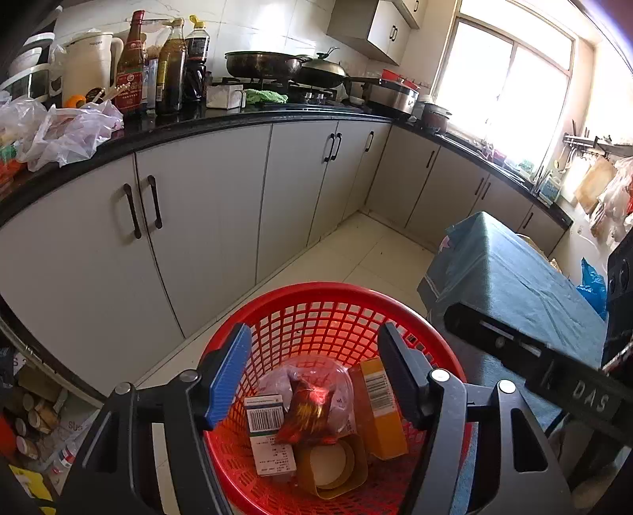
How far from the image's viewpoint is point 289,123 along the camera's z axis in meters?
0.64

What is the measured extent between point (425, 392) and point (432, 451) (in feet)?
0.09

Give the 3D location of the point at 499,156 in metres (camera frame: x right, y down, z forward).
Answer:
(1.479, -0.857, 1.391)

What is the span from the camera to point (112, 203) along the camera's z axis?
333mm

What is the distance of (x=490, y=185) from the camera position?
1194 millimetres

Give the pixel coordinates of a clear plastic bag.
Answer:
(340, 396)

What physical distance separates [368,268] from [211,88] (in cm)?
117.7

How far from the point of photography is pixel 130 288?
464 mm

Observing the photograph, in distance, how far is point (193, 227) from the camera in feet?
1.86

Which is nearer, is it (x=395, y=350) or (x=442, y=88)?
(x=395, y=350)

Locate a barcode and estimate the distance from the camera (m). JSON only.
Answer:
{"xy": [267, 428], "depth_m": 0.169}

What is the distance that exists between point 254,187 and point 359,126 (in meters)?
0.68

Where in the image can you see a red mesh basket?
(317,313)

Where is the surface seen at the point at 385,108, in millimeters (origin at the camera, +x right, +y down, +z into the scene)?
(470, -1027, 1329)

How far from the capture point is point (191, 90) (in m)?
0.47

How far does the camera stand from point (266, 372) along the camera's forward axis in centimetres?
23.2

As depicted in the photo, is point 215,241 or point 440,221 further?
point 440,221

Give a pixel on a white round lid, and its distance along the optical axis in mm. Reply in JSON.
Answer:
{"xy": [332, 464], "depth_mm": 176}

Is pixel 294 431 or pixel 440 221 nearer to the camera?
pixel 294 431

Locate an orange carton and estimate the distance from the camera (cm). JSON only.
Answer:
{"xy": [380, 412], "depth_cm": 18.4}

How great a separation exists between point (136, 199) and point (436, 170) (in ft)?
5.23

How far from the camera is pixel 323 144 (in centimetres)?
86.3
